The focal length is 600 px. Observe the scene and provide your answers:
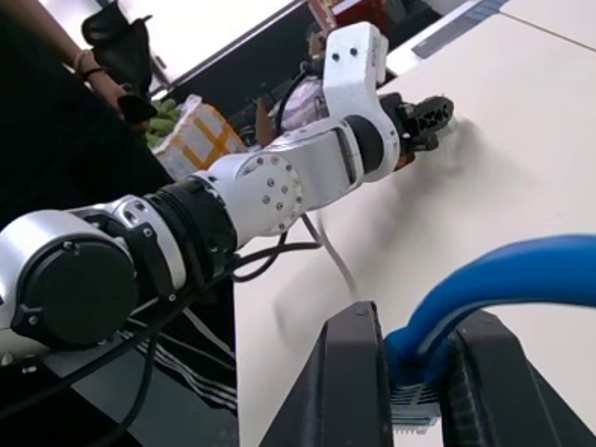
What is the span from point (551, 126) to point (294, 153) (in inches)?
8.50

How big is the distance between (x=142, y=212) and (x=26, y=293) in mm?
81

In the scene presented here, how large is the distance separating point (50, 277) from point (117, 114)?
87.4cm

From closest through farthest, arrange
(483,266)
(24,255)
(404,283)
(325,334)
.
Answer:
(483,266)
(325,334)
(24,255)
(404,283)

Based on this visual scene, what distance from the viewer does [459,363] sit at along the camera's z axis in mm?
75

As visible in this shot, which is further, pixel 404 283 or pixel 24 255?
pixel 404 283

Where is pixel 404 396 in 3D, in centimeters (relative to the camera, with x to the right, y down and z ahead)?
(1.6, 2.5, 8.5)

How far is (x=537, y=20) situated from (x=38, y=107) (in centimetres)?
77.9

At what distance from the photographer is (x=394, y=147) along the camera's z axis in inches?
18.46

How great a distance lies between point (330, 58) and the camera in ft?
1.592

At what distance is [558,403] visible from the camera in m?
0.067

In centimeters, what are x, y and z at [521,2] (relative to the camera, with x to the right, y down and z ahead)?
(26.6, -26.2, 71.0)

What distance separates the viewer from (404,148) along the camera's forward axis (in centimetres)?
51.0

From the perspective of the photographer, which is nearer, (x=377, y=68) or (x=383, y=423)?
(x=383, y=423)

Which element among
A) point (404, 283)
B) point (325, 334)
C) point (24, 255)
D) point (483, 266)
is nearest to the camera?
point (483, 266)

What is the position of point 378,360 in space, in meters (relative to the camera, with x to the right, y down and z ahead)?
(0.011, 0.018, 0.075)

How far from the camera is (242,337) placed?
1.638ft

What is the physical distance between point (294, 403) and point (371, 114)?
16.34 inches

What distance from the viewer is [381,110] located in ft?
1.562

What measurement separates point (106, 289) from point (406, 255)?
229 millimetres

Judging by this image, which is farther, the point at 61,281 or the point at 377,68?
the point at 377,68

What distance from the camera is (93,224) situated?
33.7 cm

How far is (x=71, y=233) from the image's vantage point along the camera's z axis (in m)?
0.312
